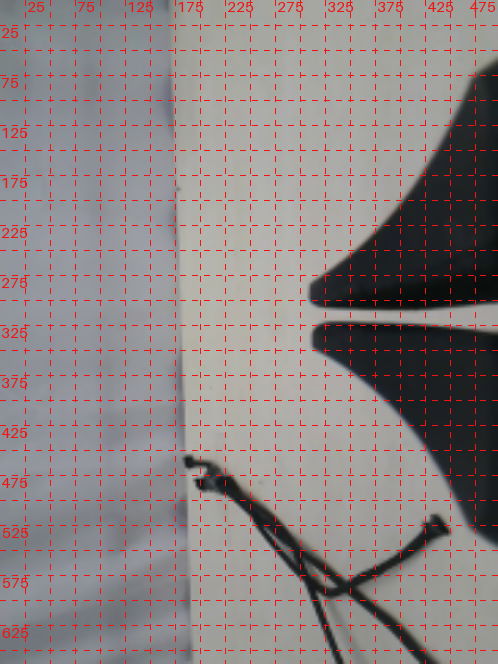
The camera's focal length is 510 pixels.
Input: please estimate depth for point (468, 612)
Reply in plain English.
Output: In this image, the depth of point (468, 612) is roughly 34.4 cm.
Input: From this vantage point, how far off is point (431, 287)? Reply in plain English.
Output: The estimated depth of point (431, 287) from the camera is 7.5 cm.
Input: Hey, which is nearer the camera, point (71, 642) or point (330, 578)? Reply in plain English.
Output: In the comparison between point (71, 642) and point (330, 578), the closer to the camera is point (330, 578).
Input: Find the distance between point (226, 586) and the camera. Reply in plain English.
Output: The distance from the camera to point (226, 586) comes out to 66.9 cm.
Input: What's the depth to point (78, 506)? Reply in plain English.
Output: Looking through the camera, point (78, 506) is about 70.0 cm away.
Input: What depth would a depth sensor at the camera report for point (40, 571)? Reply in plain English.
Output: Point (40, 571) has a depth from the camera of 68.1 cm.
